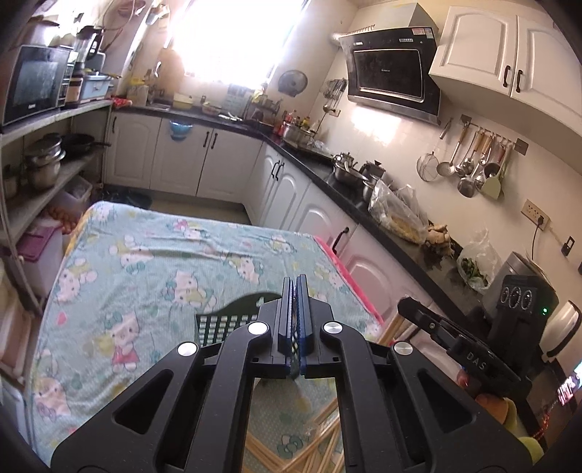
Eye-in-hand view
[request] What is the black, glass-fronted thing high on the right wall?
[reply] It is a kitchen range hood.
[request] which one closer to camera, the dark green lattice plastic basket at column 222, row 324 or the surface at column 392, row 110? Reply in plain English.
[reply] Of the dark green lattice plastic basket at column 222, row 324 and the surface at column 392, row 110, the one in front from the camera's view is the dark green lattice plastic basket at column 222, row 324.
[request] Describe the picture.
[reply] A gripper with black fingers reaches over a cloth-covered table holding a dark green basket and some wooden sticks, in a kitchen with white cabinets and black counters.
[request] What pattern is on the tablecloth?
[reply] It has pastel cartoon animal figures with small dark marks on a light blue background.
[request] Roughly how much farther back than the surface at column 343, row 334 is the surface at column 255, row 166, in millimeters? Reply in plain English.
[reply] The front-to-back separation from the surface at column 343, row 334 back to the surface at column 255, row 166 is 1683mm.
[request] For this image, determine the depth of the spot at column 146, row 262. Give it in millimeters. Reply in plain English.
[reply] In this image, the depth of the spot at column 146, row 262 is roughly 417mm.
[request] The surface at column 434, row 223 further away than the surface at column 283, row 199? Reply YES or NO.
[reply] NO.
